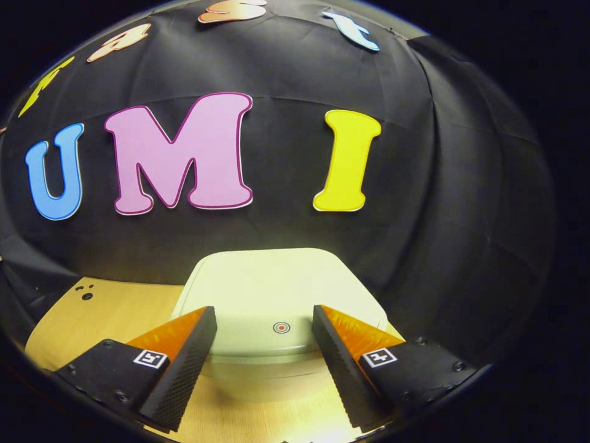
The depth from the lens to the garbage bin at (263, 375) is 114mm.
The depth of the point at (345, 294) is 192mm.
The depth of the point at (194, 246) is 451mm.
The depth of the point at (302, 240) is 522mm.
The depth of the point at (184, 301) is 162mm.
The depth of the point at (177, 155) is 337mm.
